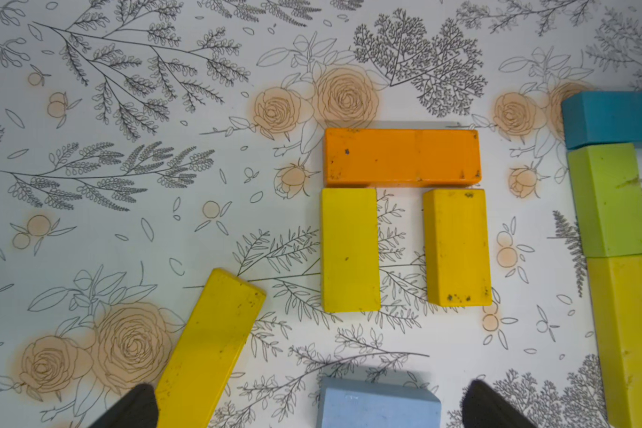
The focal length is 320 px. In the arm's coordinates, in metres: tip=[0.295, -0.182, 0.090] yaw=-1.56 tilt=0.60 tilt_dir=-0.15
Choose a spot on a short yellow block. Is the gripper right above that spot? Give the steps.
Short yellow block: at (458, 265)
Going straight down, the gripper lands at: (289, 336)
Gap right in the image ≈ 0.088 m
Gap up in the image ≈ 0.035 m
Image right, in the arm's axes = (cos(yaw), sin(yaw)) = (cos(-1.56), sin(-1.56)) = (0.011, -1.000)
Image up, in the arm's axes = (-sin(yaw), cos(yaw)) = (1.000, 0.011)
Move = gap right × image right + gap up × image up = 0.088 × (0.011, -1.000) + 0.035 × (1.000, 0.011) = (0.036, -0.088) m
Goal = tip + move = (0.295, -0.182) + (0.036, -0.088) = (0.331, -0.270) m
Length of the move = √(0.036² + (-0.088)²) = 0.095 m
Lined up (within 0.02 m)? 0.095 ≥ 0.02, so no
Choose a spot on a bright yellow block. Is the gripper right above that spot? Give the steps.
Bright yellow block: at (226, 310)
Going straight down, the gripper lands at: (289, 336)
Gap right in the image ≈ -0.032 m
Gap up in the image ≈ 0.015 m
Image right, in the arm's axes = (cos(yaw), sin(yaw)) = (cos(-1.56), sin(-1.56)) = (0.011, -1.000)
Image up, in the arm's axes = (-sin(yaw), cos(yaw)) = (1.000, 0.011)
Move = gap right × image right + gap up × image up = -0.032 × (0.011, -1.000) + 0.015 × (1.000, 0.011) = (0.015, 0.032) m
Goal = tip + move = (0.295, -0.182) + (0.015, 0.032) = (0.310, -0.150) m
Length of the move = √(0.015² + 0.032²) = 0.035 m
Lined up (within 0.02 m)? 0.035 ≥ 0.02, so no
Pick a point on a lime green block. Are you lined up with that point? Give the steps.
Lime green block: at (615, 232)
Going straight down, the gripper lands at: (289, 336)
Gap right in the image ≈ 0.182 m
Gap up in the image ≈ 0.052 m
Image right, in the arm's axes = (cos(yaw), sin(yaw)) = (cos(-1.56), sin(-1.56)) = (0.011, -1.000)
Image up, in the arm's axes = (-sin(yaw), cos(yaw)) = (1.000, 0.011)
Move = gap right × image right + gap up × image up = 0.182 × (0.011, -1.000) + 0.052 × (1.000, 0.011) = (0.054, -0.181) m
Goal = tip + move = (0.295, -0.182) + (0.054, -0.181) = (0.349, -0.363) m
Length of the move = √(0.054² + (-0.181)²) = 0.189 m
Lined up (within 0.02 m)? 0.189 ≥ 0.02, so no
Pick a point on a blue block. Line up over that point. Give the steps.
Blue block: at (377, 420)
Going straight down, the gripper lands at: (289, 336)
Gap right in the image ≈ 0.043 m
Gap up in the image ≈ -0.036 m
Image right, in the arm's axes = (cos(yaw), sin(yaw)) = (cos(-1.56), sin(-1.56)) = (0.011, -1.000)
Image up, in the arm's axes = (-sin(yaw), cos(yaw)) = (1.000, 0.011)
Move = gap right × image right + gap up × image up = 0.043 × (0.011, -1.000) + (-0.036) × (1.000, 0.011) = (-0.036, -0.043) m
Goal = tip + move = (0.295, -0.182) + (-0.036, -0.043) = (0.259, -0.225) m
Length of the move = √((-0.036)² + (-0.043)²) = 0.056 m
Lined up to begin with (within 0.02 m)? 0.056 ≥ 0.02, so no
